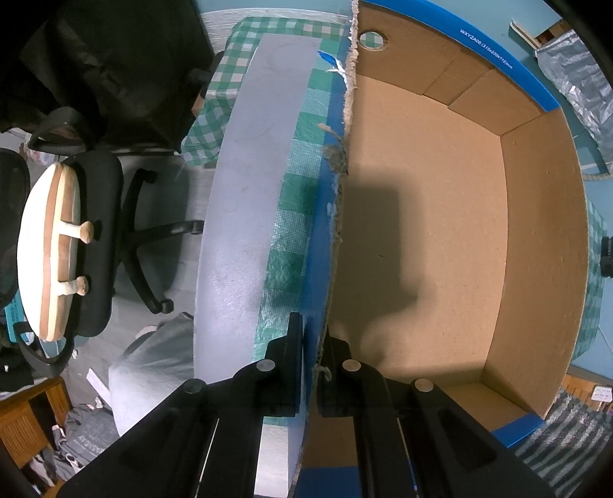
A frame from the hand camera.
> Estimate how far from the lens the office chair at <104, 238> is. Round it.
around 39 centimetres
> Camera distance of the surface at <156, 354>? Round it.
around 54 centimetres
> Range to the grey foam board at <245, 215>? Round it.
around 17 centimetres
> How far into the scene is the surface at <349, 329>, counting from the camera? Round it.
around 18 centimetres
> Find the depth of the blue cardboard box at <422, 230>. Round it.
around 18 centimetres
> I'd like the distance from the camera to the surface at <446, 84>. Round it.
around 15 centimetres
